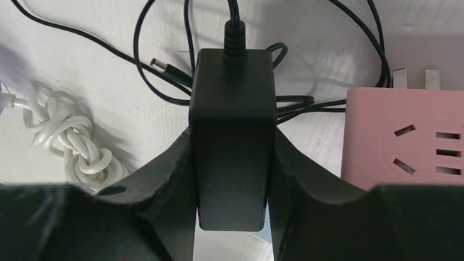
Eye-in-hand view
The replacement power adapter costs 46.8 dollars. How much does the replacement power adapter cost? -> The replacement power adapter costs 46.8 dollars.
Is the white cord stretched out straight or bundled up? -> Bundled up
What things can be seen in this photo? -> There is a black box-shaped adapter between dark gripper fingers, black cables with a connector, a bundled white cord, and a pink object with slots on a pale surface.
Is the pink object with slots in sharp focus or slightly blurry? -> Slightly blurry
